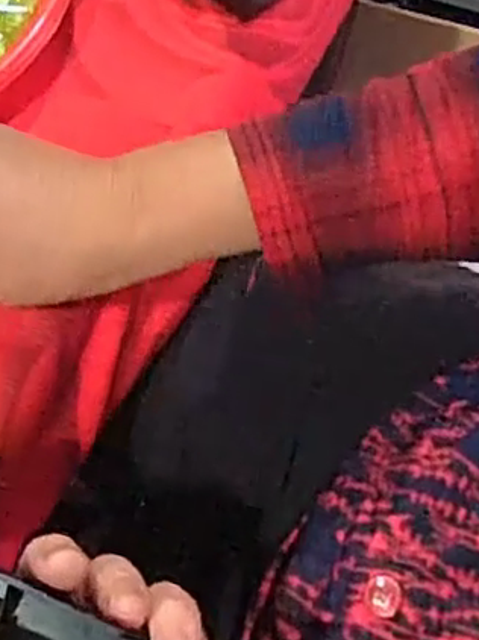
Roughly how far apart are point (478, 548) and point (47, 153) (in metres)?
0.203

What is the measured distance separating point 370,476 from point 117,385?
0.380 feet

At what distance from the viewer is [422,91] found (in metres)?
0.339

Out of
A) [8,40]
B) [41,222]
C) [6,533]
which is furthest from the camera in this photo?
[8,40]

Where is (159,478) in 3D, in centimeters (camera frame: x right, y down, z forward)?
(-3.7, 7.0, 42.1)

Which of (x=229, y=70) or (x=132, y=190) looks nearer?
(x=132, y=190)

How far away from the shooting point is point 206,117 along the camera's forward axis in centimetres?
42.9

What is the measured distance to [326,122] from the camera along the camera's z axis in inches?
13.50

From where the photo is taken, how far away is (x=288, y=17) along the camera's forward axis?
0.464 metres

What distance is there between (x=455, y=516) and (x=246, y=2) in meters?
0.268

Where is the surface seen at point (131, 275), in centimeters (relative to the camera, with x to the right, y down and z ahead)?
(-4.0, -1.7, 33.5)

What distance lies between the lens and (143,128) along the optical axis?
1.366 ft

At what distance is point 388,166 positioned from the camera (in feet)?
1.081

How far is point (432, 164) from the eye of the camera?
12.99 inches

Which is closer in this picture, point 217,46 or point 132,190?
point 132,190

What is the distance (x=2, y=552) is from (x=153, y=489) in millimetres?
82

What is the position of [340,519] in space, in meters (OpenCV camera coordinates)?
(0.039, 0.077, 0.383)

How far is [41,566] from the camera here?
0.901 feet

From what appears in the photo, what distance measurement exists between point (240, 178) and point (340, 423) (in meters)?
0.156

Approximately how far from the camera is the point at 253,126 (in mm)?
340

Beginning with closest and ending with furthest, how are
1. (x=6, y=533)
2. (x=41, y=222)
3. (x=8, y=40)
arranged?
(x=41, y=222), (x=6, y=533), (x=8, y=40)

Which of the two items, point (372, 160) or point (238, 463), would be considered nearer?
point (372, 160)
